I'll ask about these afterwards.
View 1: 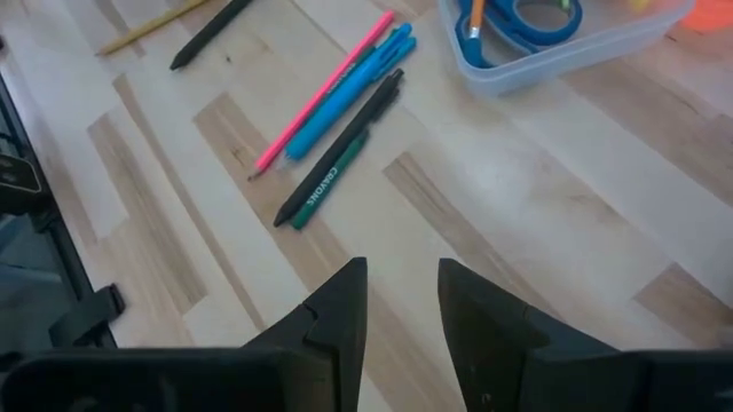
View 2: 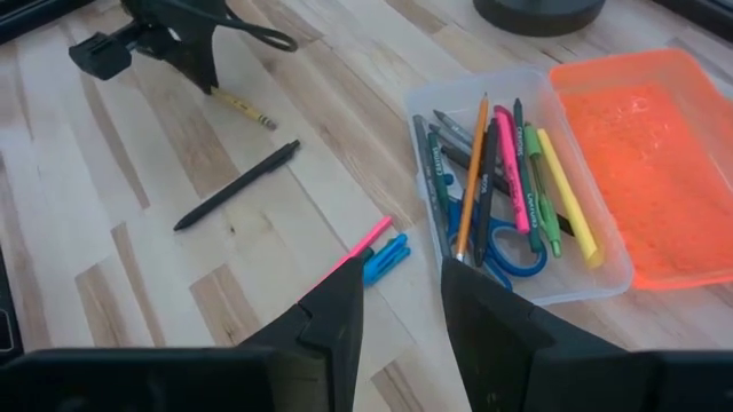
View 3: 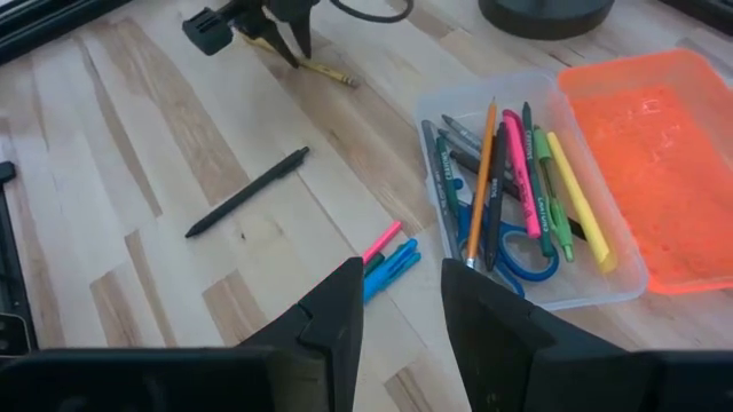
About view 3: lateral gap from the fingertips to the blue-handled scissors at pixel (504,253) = 10 cm right
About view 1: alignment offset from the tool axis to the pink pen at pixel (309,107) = 5 cm left and 3 cm up
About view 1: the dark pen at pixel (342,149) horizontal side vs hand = Left
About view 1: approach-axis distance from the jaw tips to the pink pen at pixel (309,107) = 20 cm
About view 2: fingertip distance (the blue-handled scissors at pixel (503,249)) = 22 cm
